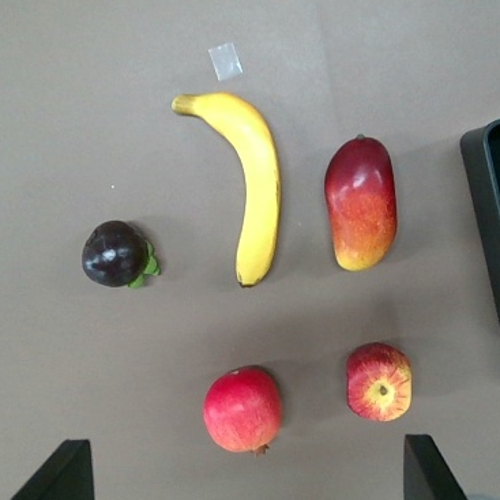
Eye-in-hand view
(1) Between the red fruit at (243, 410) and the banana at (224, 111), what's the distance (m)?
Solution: The real-world distance between the red fruit at (243, 410) and the banana at (224, 111) is approximately 0.276 m.
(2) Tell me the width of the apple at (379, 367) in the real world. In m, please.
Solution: Edge to edge, the apple at (379, 367) spans 0.057 m.
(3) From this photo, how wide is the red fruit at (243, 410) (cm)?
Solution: The real-world width of the red fruit at (243, 410) is close to 7.4 cm.
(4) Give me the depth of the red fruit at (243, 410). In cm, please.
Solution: The z-distance from the camera to the red fruit at (243, 410) is 49.3 cm.
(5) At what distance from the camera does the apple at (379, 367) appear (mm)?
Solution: In this image, the depth of the apple at (379, 367) is roughly 487 mm.
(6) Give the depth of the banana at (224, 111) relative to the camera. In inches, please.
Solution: Seen from the camera, the banana at (224, 111) lies at a depth of 18.6 in.
